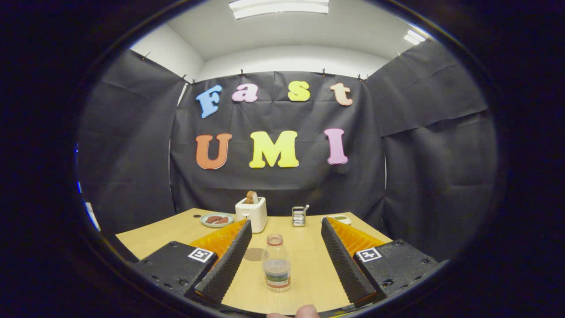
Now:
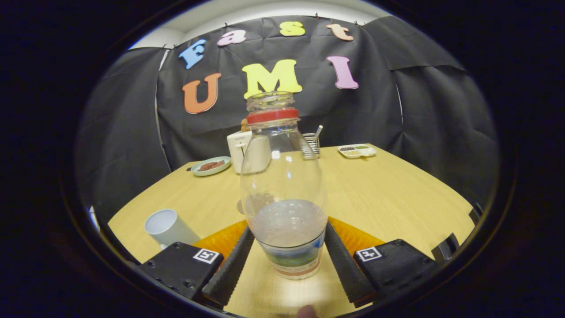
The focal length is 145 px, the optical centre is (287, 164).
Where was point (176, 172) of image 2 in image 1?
[183, 215]
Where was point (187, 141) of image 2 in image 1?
[194, 190]
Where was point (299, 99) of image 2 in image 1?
[295, 173]
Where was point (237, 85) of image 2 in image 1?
[244, 152]
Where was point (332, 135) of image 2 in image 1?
[319, 206]
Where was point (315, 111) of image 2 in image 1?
[307, 184]
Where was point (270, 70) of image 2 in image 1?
[274, 141]
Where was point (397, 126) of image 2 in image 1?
[380, 192]
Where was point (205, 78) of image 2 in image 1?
[218, 136]
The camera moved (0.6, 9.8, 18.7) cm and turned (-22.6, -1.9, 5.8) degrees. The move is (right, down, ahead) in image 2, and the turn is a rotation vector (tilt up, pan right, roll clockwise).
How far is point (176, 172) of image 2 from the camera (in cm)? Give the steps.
In image 1: (183, 215)
Lens distortion: too large to triangulate
Depth by eye ≈ 69.1 cm
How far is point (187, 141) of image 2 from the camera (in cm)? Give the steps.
In image 1: (194, 190)
Lens distortion: too large to triangulate
Depth by eye ≈ 84.7 cm
